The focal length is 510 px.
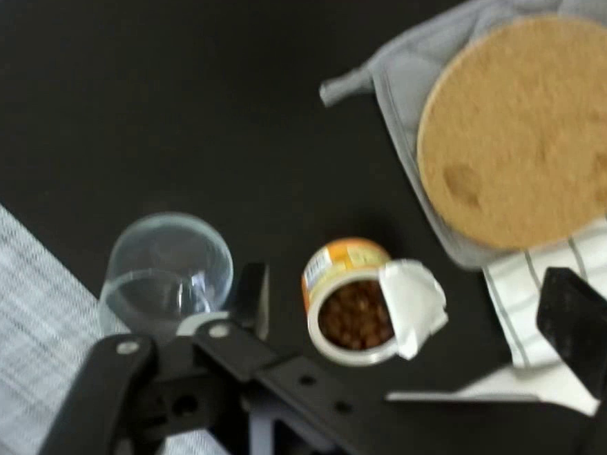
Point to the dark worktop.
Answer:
[193, 132]

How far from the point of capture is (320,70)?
1.230ft

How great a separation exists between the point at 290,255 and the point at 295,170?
2.95 inches

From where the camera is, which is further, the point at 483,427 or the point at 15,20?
the point at 15,20

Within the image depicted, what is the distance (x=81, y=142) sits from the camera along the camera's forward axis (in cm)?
37.9

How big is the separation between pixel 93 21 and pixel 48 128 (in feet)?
0.278

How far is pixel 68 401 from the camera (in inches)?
3.61

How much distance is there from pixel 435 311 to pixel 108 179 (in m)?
0.272

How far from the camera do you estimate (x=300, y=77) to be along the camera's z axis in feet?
1.232

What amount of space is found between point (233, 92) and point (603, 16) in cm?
27.4

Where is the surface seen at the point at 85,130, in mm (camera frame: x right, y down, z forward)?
(-161, -71, 376)

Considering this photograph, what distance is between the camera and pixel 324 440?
7.9 cm

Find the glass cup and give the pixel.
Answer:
(164,277)

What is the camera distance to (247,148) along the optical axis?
392 mm

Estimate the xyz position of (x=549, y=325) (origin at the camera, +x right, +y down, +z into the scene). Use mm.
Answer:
(75, 30, 153)

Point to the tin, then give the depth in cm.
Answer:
[338,259], 39.8 cm

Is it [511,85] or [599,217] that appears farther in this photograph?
[599,217]

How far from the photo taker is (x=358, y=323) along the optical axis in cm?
41.0

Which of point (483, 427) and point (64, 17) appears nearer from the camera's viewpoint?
point (483, 427)

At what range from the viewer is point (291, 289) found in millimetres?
442
